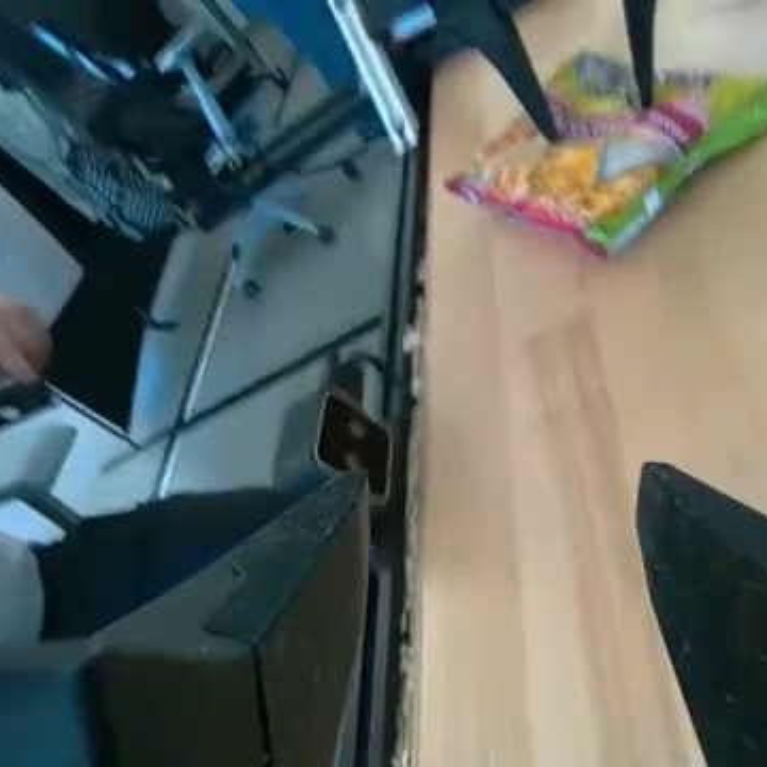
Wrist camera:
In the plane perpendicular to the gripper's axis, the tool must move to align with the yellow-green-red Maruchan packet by 64 mm right and 27 mm up.
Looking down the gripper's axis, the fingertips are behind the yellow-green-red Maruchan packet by 245 mm.
